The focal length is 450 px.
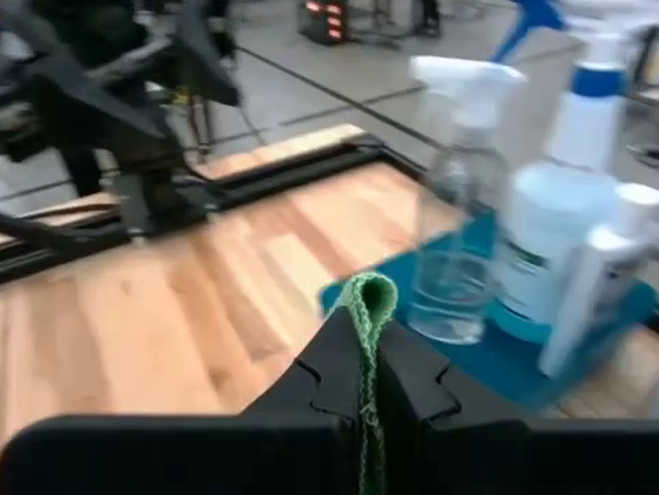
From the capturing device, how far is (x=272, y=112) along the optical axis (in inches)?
135.39

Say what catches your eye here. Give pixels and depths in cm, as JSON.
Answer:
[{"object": "green cloth", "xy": [364, 337], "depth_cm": 8.8}]

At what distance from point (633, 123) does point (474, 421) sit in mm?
3601

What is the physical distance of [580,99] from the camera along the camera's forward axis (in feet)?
1.070

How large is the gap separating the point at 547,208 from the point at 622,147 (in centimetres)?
285.7

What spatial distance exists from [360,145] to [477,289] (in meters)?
0.448

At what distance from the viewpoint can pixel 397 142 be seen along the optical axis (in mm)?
2907

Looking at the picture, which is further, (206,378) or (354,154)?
(354,154)

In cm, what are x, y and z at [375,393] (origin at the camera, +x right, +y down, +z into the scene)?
(0.9, 2.8, 8.6)

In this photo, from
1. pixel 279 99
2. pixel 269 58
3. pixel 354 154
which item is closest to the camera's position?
pixel 354 154

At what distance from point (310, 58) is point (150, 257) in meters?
4.464

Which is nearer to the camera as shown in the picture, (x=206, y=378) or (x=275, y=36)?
(x=206, y=378)

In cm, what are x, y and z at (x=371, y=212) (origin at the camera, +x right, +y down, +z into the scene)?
(6.1, -5.1, 65.5)

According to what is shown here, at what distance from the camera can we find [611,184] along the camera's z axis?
349 mm

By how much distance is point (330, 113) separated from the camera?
337.1 centimetres

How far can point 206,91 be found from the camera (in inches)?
11.88

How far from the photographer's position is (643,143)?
8.901 ft

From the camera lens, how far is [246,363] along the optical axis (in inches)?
17.43
